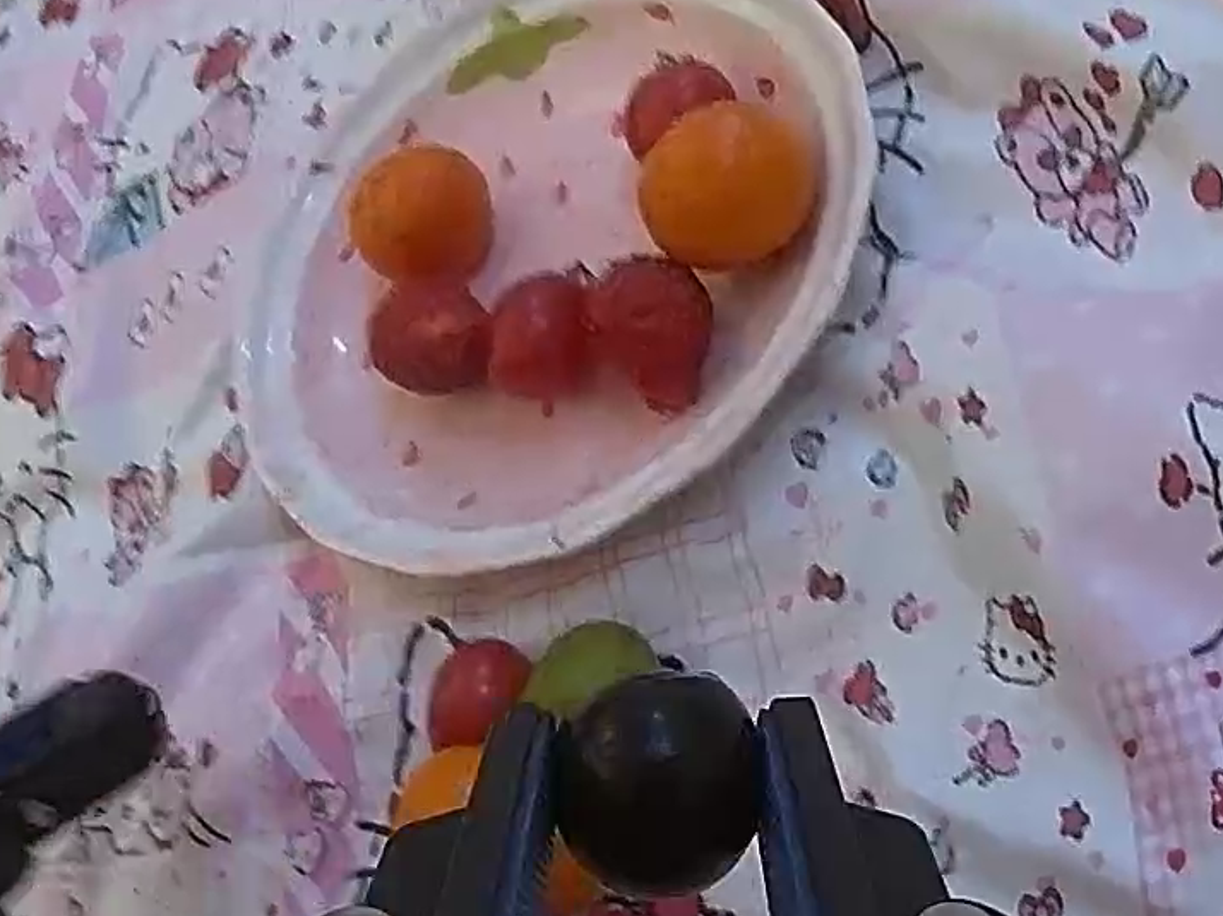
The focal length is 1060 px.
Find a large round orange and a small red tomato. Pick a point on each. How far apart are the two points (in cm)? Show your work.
Large round orange: at (730, 189), depth ≈ 23.8 cm
Small red tomato: at (483, 675), depth ≈ 23.3 cm
Offset across the image ≈ 12.4 cm
Depth offset = 23.8 − 23.3 = 0.5 cm
Total distance = √(offset across the image² + depth offset²) = √(12.4² + 0.5²) = 12.4 cm
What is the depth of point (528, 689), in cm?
22.4
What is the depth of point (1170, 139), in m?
0.212
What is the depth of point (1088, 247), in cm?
22.0
